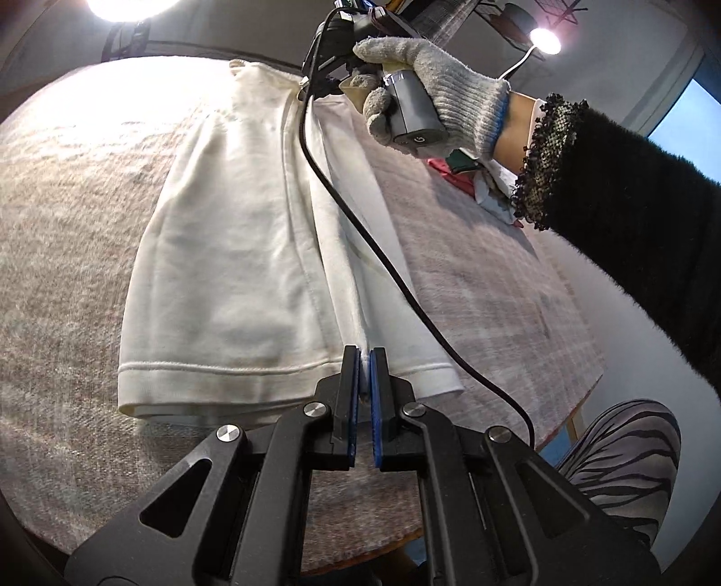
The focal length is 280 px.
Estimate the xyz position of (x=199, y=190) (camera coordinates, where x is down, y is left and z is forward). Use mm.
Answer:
(-63, 105, 152)

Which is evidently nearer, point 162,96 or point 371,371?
point 371,371

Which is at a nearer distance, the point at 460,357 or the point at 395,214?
the point at 460,357

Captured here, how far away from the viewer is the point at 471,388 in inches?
7.38

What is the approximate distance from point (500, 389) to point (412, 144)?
22.0 centimetres

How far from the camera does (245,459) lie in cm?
6.4

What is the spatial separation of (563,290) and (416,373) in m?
0.53

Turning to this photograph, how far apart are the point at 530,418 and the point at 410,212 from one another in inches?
9.43

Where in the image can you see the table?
(68, 226)

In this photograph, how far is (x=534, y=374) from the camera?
239 mm

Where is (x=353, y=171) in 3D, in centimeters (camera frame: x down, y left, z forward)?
(-10.6, 0.6, 23.8)

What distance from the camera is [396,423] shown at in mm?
80

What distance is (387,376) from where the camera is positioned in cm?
10.5

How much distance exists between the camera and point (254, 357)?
4.61 inches

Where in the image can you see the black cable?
(361, 226)

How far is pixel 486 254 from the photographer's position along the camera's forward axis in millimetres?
328

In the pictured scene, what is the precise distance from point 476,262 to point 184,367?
0.974 ft

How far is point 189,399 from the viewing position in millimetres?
88

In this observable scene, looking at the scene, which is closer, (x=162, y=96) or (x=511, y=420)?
(x=511, y=420)
